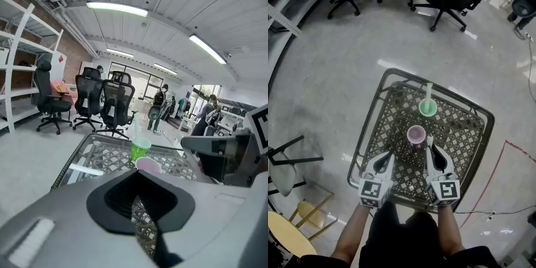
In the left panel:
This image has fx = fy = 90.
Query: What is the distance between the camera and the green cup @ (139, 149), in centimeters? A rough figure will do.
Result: 32 cm
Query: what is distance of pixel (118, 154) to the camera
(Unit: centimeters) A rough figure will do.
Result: 38 cm
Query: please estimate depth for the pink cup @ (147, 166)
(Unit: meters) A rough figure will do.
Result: 0.26 m
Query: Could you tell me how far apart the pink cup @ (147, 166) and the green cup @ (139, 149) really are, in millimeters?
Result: 74 mm
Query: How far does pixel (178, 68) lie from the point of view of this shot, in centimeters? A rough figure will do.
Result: 306 cm
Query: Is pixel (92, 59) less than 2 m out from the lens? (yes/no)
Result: no
